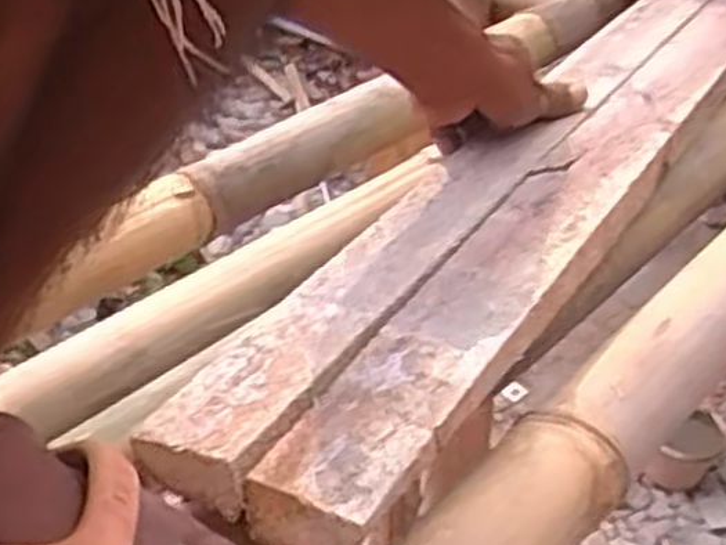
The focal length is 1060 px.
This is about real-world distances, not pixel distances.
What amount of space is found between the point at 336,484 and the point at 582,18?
796 mm

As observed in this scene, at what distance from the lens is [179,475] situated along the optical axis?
1.503 ft

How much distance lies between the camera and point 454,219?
1.978 feet

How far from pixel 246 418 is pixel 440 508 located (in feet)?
0.320

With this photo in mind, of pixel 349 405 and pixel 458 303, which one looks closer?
pixel 349 405

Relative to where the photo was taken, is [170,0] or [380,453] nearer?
[170,0]

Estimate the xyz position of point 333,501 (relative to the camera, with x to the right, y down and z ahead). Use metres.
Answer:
(-0.012, 0.093, 0.428)

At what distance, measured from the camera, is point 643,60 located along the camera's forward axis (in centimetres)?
81.9

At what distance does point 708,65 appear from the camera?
2.676 ft

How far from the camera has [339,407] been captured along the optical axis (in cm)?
47.6

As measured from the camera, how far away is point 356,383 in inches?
19.26

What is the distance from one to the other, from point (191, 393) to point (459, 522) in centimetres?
13.4

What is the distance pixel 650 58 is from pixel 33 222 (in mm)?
638

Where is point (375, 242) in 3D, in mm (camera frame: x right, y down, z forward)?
(7, -17, 595)

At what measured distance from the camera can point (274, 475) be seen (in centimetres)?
44.2

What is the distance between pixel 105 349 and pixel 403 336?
19.5cm

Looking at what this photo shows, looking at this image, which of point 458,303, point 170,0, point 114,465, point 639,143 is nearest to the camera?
point 170,0

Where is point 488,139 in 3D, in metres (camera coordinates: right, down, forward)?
(0.085, -0.090, 0.711)

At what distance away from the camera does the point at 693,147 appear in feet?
2.610

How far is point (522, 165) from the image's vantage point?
660mm

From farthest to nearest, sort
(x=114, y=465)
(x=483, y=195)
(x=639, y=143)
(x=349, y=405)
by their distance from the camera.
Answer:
(x=639, y=143), (x=483, y=195), (x=349, y=405), (x=114, y=465)

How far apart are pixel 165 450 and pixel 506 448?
165 mm

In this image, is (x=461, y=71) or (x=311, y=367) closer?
(x=311, y=367)
